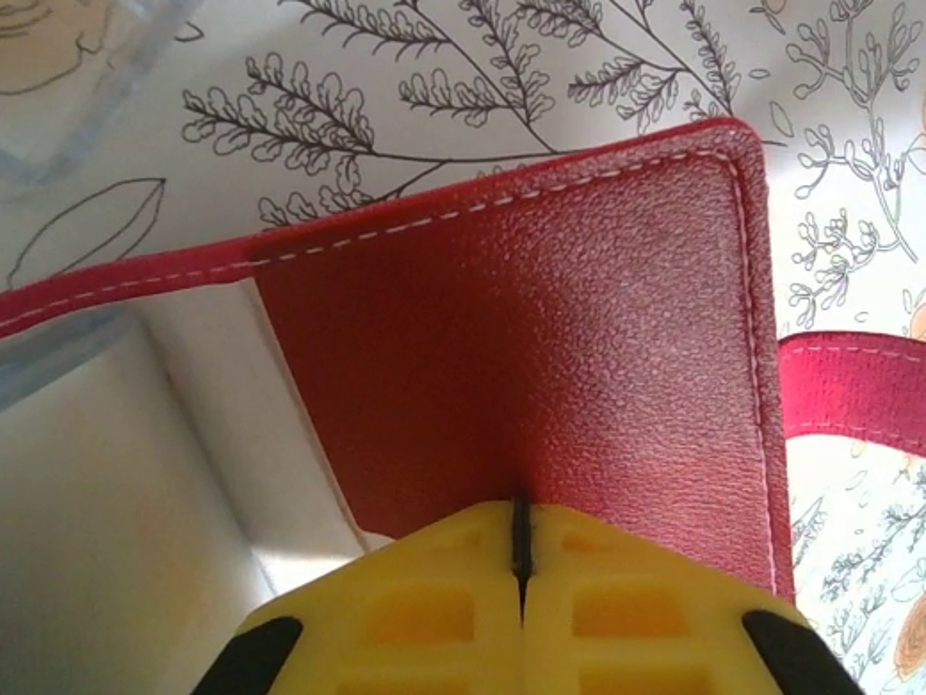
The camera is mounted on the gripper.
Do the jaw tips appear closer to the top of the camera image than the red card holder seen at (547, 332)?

No.

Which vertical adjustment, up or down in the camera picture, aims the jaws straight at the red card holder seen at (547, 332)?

Up.

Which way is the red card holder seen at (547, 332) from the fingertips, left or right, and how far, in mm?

Roughly 3 millimeters right.

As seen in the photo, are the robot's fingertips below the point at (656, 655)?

No.

